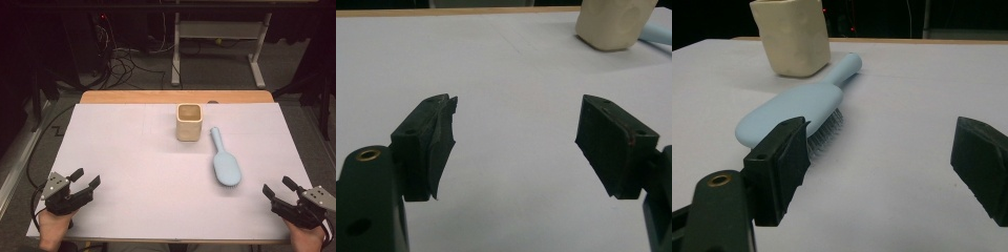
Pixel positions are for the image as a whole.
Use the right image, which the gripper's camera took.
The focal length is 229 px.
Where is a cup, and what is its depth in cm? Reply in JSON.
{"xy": [792, 34], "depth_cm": 30.4}
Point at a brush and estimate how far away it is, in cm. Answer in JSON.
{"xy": [797, 108], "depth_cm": 19.7}
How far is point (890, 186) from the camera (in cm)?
16.9
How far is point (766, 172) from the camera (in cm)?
7.0
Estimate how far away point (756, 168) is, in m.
0.070
